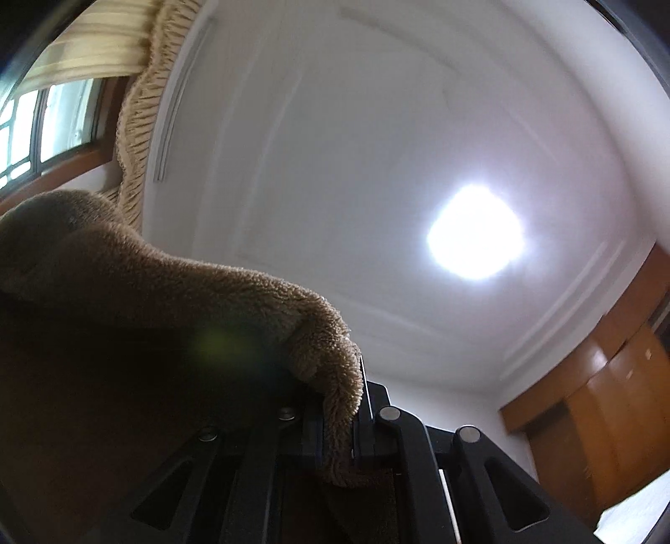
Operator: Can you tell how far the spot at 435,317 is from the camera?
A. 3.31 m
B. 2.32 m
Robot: B.
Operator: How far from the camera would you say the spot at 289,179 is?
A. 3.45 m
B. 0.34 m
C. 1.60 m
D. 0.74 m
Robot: C.
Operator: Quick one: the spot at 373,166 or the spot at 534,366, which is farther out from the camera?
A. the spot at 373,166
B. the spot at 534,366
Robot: B.
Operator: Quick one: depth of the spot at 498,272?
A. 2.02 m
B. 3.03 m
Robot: A.
